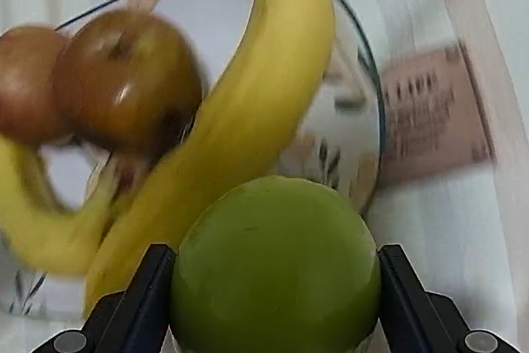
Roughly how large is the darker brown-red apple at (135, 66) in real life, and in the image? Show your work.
Actual size: about 5.6 cm
Endpoints: (98, 145), (158, 17)
Size in the image = sqrt((158 - 98)^2 + (145 - 17)^2) = 141 px
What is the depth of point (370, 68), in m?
0.163
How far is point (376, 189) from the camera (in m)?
0.163
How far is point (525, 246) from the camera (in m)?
0.134
